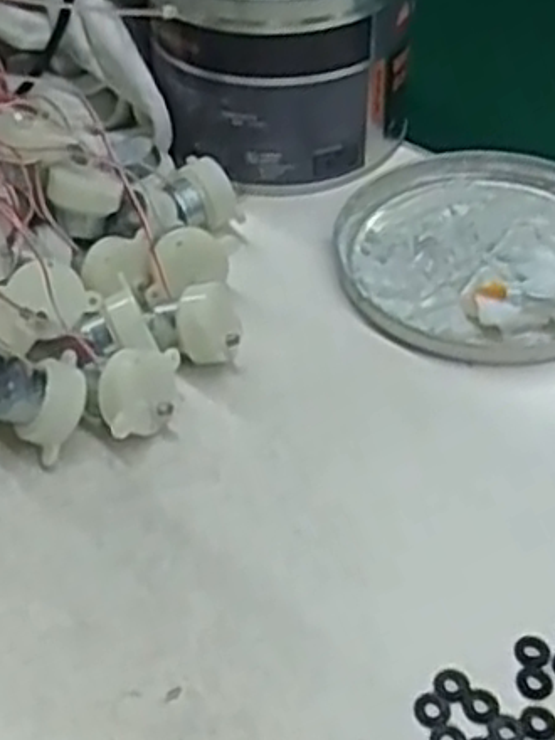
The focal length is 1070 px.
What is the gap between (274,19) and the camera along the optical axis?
0.458 meters

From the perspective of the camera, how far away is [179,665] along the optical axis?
0.343 metres

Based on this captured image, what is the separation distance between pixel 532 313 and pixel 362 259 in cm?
7.9

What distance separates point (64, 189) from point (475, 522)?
0.702 ft

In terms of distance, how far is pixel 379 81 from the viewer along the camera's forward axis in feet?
1.621

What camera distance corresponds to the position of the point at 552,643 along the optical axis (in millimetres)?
344

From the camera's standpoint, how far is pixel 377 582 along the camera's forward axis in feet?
1.198

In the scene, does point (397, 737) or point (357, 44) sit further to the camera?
point (357, 44)

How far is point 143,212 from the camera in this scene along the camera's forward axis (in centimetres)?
46.0

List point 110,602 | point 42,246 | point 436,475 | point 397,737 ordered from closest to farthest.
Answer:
1. point 397,737
2. point 110,602
3. point 436,475
4. point 42,246

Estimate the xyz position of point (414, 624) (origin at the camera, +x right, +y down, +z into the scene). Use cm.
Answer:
(4.4, 8.1, 35.1)

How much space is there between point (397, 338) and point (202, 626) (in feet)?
0.502

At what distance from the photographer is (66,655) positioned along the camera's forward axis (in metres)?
0.346

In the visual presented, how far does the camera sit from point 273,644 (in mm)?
348

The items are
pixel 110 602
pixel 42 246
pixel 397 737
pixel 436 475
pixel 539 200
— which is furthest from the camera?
pixel 539 200

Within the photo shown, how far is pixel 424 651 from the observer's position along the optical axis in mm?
343

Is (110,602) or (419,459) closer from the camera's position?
(110,602)

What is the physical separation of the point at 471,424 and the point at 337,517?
0.067m

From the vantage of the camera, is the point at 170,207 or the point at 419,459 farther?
the point at 170,207

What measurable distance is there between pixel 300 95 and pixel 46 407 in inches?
7.44

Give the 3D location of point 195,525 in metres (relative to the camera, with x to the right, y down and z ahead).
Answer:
(-0.029, 0.055, 0.382)

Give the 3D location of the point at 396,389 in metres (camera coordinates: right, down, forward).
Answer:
(0.047, 0.007, 0.430)

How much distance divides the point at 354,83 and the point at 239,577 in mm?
235
